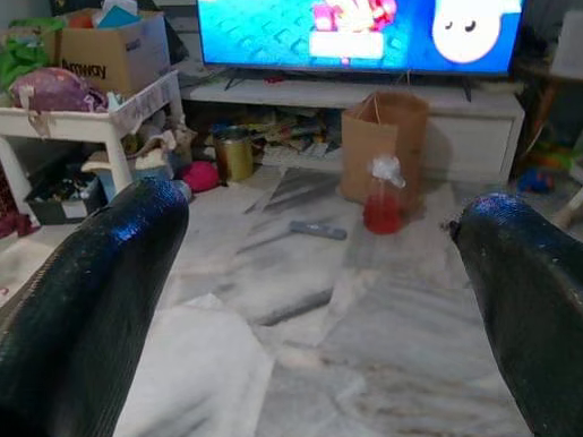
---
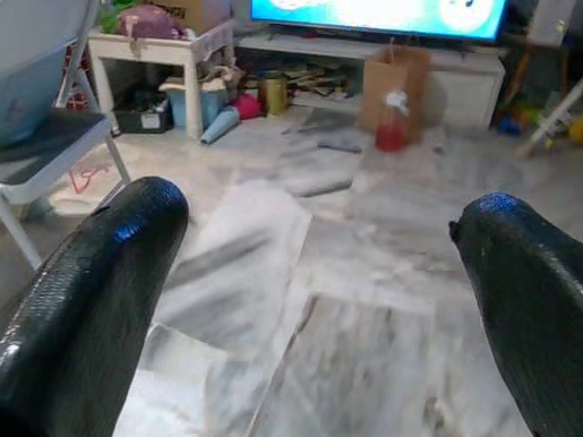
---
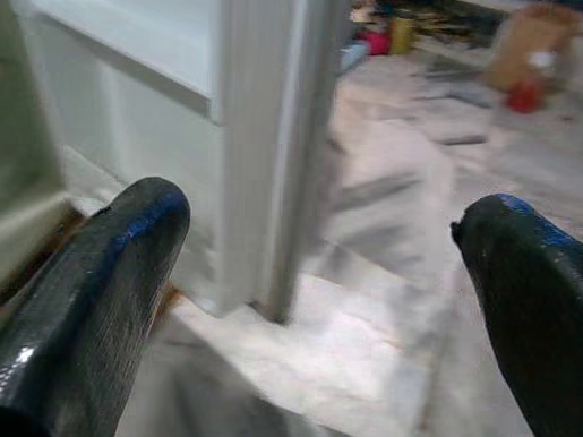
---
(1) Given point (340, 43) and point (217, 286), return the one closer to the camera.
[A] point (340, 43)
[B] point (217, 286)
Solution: [A]
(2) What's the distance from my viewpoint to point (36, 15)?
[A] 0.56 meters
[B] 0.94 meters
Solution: [A]
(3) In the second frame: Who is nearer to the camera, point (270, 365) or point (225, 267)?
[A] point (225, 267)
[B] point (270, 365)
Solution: [B]
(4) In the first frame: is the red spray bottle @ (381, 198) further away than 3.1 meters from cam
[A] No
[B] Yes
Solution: [A]
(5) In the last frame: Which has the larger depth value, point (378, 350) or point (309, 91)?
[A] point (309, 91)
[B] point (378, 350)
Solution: [B]
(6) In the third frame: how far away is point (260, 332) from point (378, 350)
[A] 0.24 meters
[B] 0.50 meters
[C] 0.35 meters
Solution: [A]
